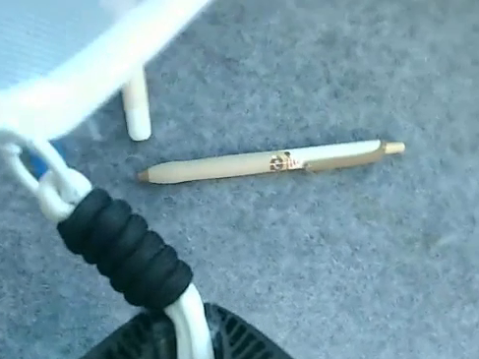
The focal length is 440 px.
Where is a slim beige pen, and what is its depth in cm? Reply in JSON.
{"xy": [271, 160], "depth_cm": 23.5}
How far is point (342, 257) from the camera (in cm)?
25.6
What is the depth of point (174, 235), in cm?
24.0
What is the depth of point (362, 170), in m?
0.25
